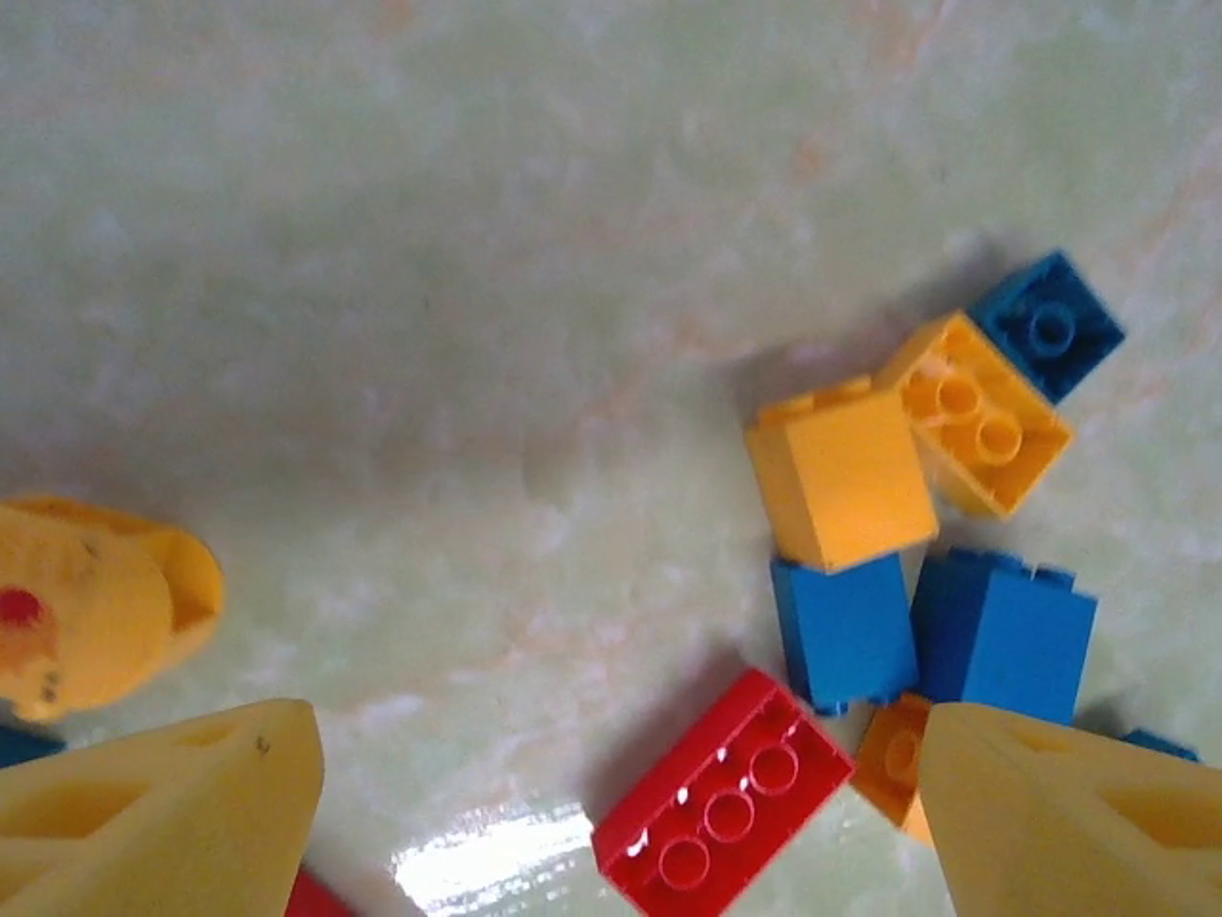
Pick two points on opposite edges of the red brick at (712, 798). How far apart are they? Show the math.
True size ≈ 3.6 cm
Opposite edges: (667, 754), (773, 858)
Apparent size = √((773 - 667)² + (858 - 754)²) = 148 px
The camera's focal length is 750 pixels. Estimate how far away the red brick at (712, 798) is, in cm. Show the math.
Depth = focal length · true size / apparent size = 750 · 3.6 / 148 = 18.2 cm
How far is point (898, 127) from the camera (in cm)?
22.3
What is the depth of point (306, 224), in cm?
19.8
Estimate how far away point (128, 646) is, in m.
0.160
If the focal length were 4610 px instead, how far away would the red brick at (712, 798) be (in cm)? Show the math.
Depth = focal length · true size / apparent size = 4610 · 3.6 / 148 = 112.1 cm
